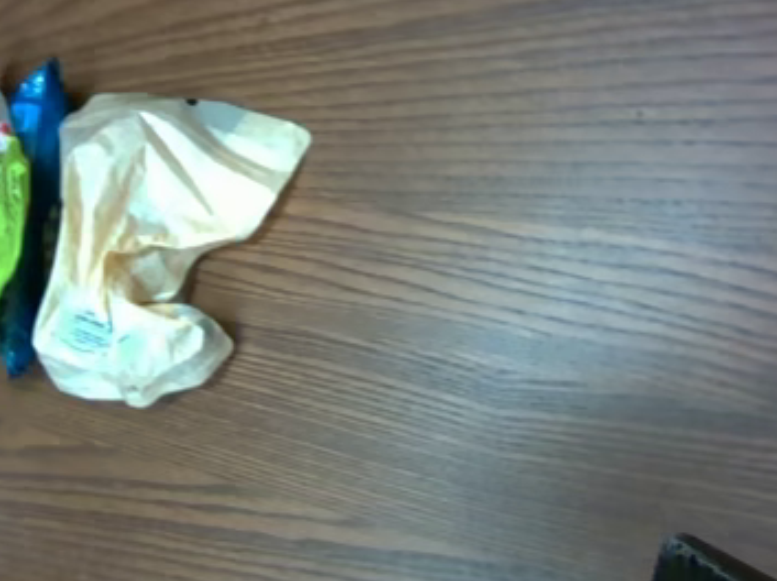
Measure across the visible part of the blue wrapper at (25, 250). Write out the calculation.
True size ≈ 18.3 cm
Edge pixels: (13, 375), (43, 66)
Size in pixels = √((43 - 13)² + (375 - 66)²) = 310 px
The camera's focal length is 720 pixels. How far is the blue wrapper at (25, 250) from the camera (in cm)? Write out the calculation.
Depth = focal length × true size / size in pixels = 720 × 18.3 / 310 = 42.5 cm
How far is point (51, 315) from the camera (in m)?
0.395
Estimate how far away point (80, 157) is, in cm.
37.8
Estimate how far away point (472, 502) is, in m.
0.351
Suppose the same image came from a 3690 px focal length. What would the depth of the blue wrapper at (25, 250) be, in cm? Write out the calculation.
Depth = focal length × true size / size in pixels = 3690 × 18.3 / 310 = 217.8 cm
